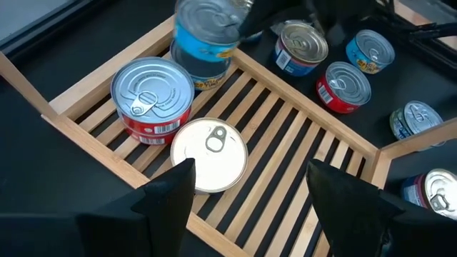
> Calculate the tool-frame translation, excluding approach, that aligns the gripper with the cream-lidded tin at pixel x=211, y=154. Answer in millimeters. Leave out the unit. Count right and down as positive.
[-33, 58]
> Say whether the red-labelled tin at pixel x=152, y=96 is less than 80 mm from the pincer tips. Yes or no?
No
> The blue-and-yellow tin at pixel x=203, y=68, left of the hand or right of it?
left
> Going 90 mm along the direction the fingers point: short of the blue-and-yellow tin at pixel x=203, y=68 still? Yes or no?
Yes
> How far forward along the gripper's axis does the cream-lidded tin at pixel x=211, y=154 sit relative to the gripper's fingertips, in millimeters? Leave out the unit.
137
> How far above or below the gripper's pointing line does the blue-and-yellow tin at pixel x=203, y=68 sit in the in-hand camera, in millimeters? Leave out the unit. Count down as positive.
-30
